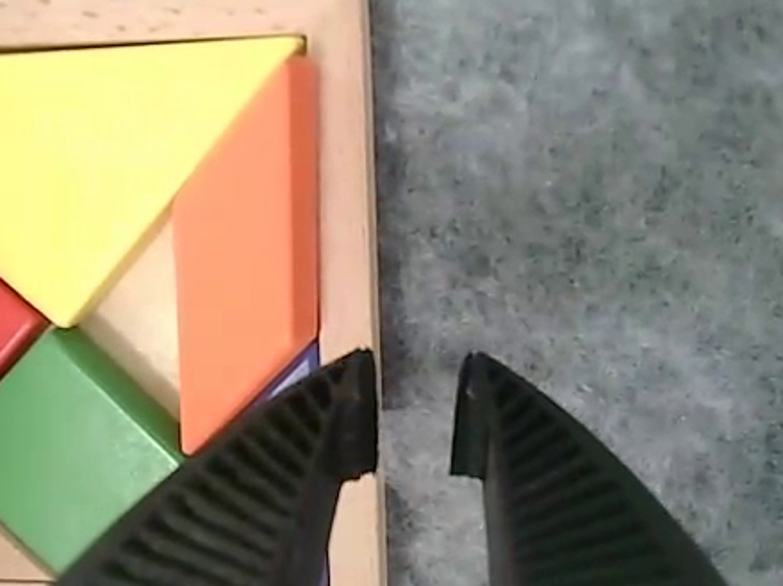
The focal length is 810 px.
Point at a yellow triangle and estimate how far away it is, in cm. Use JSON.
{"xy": [43, 157], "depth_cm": 14.7}
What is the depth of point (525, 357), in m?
0.156
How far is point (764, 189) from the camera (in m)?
0.148
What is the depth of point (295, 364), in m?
0.147
